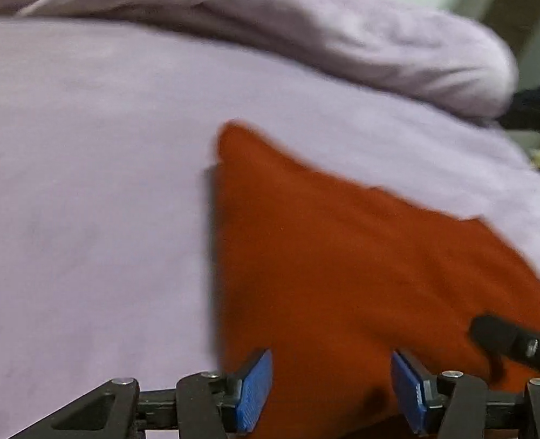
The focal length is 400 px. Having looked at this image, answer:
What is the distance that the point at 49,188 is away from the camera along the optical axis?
0.290m

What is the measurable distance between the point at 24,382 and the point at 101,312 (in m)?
0.065

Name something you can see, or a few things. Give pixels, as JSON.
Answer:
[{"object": "garment", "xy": [356, 270]}]

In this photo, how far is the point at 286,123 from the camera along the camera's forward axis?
1.633 feet

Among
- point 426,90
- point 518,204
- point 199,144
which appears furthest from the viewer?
point 426,90

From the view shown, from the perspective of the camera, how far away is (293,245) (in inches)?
8.88

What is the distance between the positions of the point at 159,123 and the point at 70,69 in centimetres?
18.7

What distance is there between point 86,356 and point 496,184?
1.997ft

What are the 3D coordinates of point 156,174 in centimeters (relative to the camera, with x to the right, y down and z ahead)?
(-10.0, -4.0, 34.2)

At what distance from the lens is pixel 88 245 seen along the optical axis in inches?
10.20

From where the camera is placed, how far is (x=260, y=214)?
0.821ft

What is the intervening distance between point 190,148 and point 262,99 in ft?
0.600

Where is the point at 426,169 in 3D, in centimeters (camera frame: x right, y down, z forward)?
(21.3, -7.2, 52.4)

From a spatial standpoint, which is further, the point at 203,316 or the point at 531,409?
the point at 203,316

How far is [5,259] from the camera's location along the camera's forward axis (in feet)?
0.744

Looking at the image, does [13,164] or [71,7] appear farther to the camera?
[71,7]

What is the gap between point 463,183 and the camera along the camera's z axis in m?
0.526

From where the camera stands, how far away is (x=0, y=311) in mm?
198
